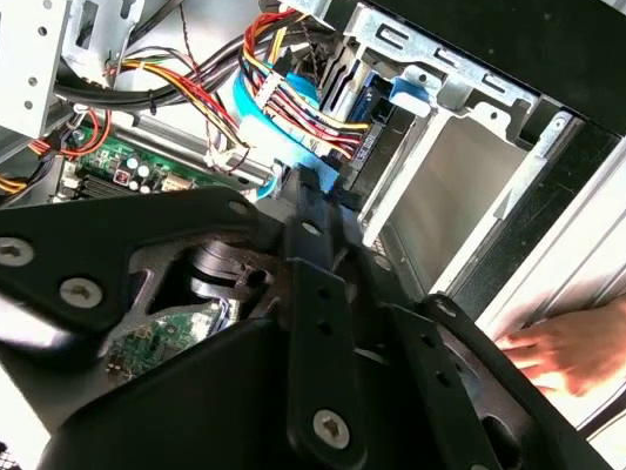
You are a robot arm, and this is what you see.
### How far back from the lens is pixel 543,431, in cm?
9.2 centimeters

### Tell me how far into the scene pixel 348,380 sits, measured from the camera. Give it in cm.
7.4 centimeters

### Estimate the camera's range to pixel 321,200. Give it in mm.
144 millimeters

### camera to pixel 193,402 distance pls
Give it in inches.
2.6 inches

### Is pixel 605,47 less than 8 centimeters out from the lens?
No

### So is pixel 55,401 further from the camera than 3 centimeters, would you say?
Yes

